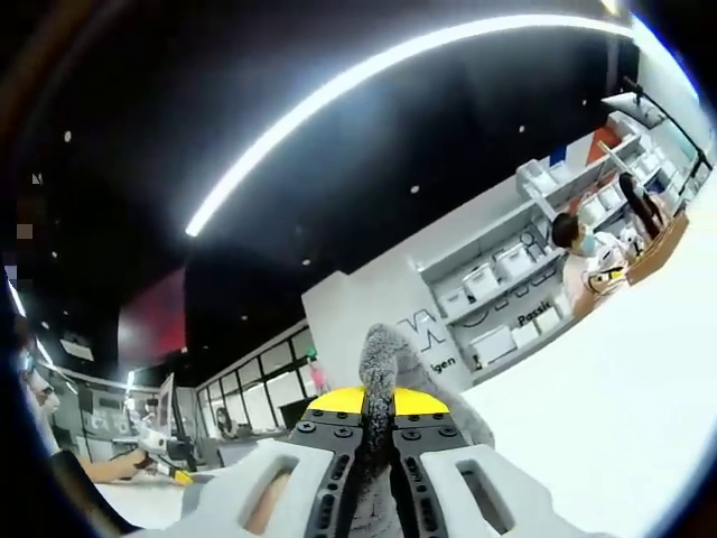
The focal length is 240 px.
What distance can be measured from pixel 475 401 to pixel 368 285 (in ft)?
8.774

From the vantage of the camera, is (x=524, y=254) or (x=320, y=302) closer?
(x=524, y=254)

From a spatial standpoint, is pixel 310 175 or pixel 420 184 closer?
pixel 310 175

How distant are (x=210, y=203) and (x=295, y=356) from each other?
3.296 m

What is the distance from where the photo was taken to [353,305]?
3.072 metres

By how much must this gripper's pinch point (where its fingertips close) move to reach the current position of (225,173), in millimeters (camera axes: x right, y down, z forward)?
(-1137, -867, 1281)

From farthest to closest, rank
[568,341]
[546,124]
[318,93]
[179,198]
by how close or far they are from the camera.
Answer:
1. [546,124]
2. [179,198]
3. [318,93]
4. [568,341]

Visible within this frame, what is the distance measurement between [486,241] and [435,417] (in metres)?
2.570

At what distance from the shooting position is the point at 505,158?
249.1 centimetres

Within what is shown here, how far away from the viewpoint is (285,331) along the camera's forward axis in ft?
14.116

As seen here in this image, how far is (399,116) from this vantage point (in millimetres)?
1758

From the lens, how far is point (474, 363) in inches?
90.04

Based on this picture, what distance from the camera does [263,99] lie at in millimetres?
1268

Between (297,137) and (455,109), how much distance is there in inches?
60.13

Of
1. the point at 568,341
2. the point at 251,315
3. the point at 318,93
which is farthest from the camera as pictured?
the point at 251,315

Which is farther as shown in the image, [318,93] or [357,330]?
[357,330]

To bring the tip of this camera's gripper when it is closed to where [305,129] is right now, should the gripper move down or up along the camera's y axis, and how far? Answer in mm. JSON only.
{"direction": "up", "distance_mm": 1307}

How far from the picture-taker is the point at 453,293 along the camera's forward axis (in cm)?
224.0

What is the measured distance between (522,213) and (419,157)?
123.8 cm

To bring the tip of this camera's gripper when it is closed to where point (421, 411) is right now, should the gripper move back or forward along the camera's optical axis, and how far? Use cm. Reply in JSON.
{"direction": "back", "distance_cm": 4.8}

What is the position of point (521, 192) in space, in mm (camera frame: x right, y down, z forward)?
(1799, -1068, 2335)

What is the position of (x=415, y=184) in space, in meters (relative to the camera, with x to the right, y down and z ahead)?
(0.470, -1.086, 2.517)

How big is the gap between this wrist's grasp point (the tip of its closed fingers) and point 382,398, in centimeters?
4.1

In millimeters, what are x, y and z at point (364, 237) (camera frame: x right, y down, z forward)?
(-115, -546, 2995)

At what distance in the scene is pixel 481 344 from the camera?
2.025m

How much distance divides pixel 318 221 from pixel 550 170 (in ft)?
9.110

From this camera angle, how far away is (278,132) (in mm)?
1325
